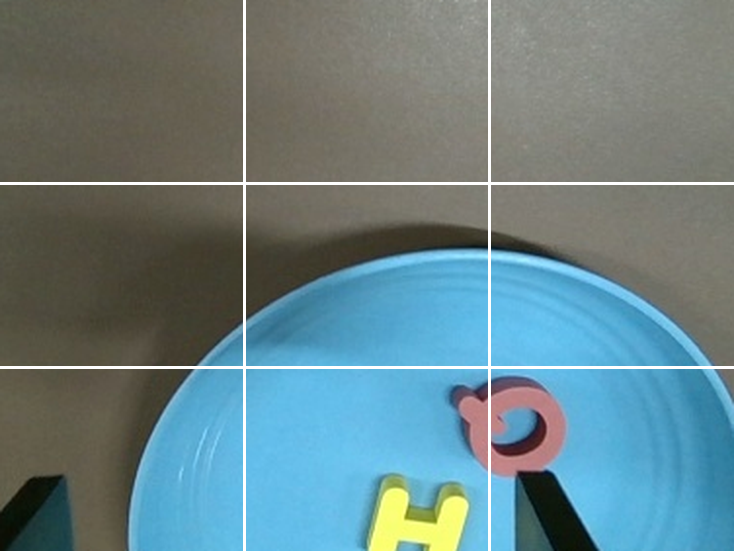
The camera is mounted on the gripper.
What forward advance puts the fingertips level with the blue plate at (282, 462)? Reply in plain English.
It's 8.1cm.

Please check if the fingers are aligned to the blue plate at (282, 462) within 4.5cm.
yes

